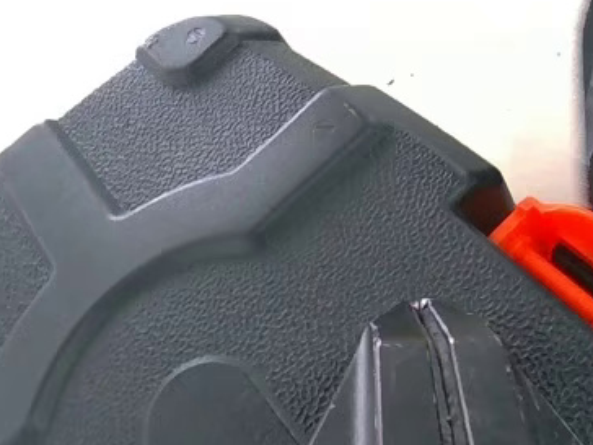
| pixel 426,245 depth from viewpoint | 11.7 cm |
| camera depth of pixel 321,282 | 12.1 cm |
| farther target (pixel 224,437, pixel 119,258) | Pixel 119,258 |
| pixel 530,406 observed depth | 6.9 cm |
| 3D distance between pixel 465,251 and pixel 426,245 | 0.8 cm |
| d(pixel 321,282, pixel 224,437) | 3.3 cm |
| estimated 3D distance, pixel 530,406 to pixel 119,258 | 9.7 cm |
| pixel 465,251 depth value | 11.3 cm |
